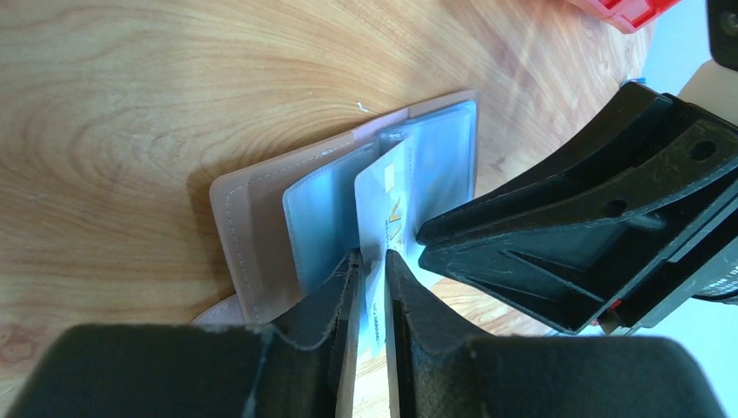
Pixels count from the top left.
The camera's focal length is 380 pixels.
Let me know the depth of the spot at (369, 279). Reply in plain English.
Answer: The estimated depth of the spot at (369, 279) from the camera is 14.9 cm.
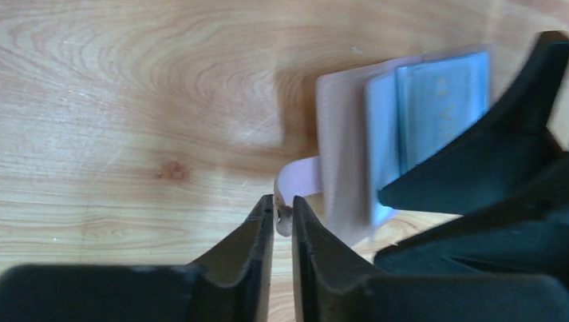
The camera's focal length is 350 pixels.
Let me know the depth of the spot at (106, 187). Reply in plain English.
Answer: The estimated depth of the spot at (106, 187) from the camera is 17.2 cm.
